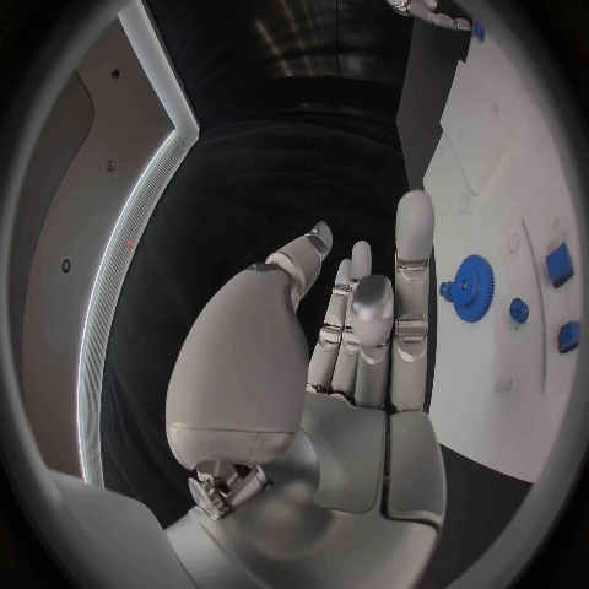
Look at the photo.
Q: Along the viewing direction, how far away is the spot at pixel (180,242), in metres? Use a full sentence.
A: The camera sees the spot at pixel (180,242) at a depth of 0.872 m.
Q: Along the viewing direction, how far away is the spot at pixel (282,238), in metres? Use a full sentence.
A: The camera sees the spot at pixel (282,238) at a depth of 0.728 m.
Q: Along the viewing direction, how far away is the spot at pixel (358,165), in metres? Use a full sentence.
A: The camera sees the spot at pixel (358,165) at a depth of 0.775 m.
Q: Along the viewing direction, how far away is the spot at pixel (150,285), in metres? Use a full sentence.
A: The camera sees the spot at pixel (150,285) at a depth of 0.844 m.
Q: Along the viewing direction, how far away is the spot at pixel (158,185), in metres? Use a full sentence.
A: The camera sees the spot at pixel (158,185) at a depth of 1.081 m.
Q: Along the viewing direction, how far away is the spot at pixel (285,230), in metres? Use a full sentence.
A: The camera sees the spot at pixel (285,230) at a depth of 0.739 m.
